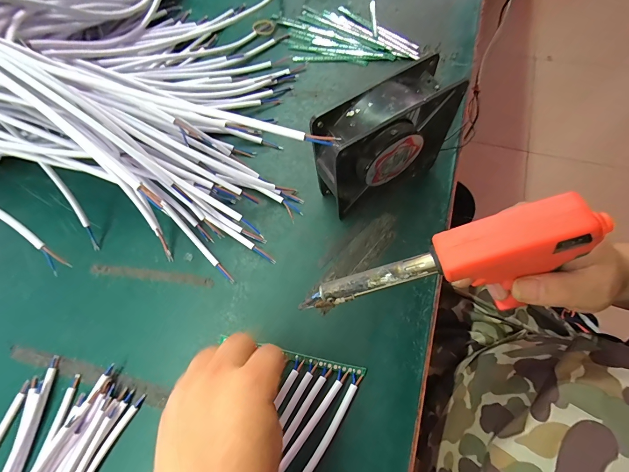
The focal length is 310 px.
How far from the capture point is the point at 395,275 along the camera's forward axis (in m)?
0.202

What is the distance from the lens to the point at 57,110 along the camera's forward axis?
261 mm

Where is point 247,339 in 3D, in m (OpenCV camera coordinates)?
(-0.051, 0.079, 0.237)

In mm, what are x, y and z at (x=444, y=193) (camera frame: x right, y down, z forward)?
(139, -45, 334)

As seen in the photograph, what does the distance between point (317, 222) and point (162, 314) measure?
7.23 inches

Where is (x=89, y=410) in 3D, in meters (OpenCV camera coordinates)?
(-0.197, 0.153, 0.273)

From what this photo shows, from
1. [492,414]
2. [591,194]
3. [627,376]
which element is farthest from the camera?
[591,194]

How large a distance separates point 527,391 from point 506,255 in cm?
17.8

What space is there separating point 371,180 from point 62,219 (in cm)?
36.3

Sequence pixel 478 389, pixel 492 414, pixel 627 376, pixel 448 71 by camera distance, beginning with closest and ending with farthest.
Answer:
pixel 627 376 → pixel 492 414 → pixel 478 389 → pixel 448 71

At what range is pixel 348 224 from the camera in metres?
0.327

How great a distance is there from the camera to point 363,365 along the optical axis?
0.908 ft

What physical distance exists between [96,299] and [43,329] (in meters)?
0.058

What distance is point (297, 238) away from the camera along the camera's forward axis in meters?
0.328

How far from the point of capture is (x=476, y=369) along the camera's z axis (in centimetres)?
33.6

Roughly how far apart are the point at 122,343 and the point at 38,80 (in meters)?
0.242

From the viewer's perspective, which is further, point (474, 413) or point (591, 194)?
point (591, 194)

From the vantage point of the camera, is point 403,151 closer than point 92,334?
Yes

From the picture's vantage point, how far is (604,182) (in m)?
1.180

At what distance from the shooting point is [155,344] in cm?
30.5

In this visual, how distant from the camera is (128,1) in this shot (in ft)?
1.410

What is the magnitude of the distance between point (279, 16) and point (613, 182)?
1379mm

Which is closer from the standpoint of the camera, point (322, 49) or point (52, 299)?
point (52, 299)
